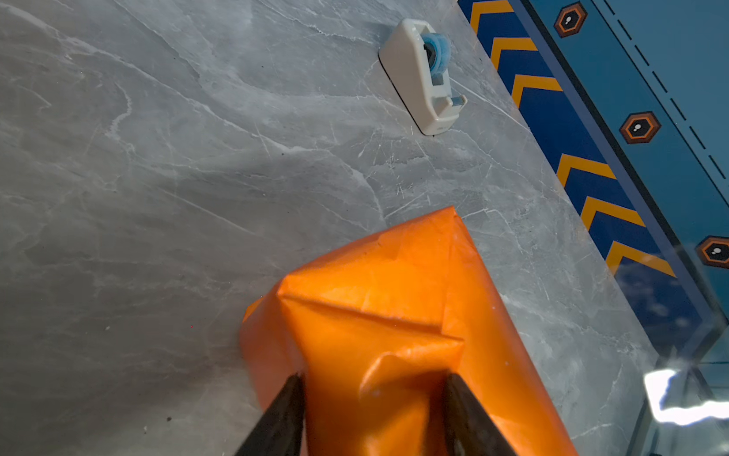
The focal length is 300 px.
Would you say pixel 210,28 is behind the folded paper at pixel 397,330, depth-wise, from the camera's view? yep
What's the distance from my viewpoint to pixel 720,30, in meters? 0.36 meters
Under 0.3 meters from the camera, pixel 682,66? nope
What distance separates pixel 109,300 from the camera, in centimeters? 17 centimeters
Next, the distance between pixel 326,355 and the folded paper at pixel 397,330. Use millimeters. 22 millimeters
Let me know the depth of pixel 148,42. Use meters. 0.23 meters
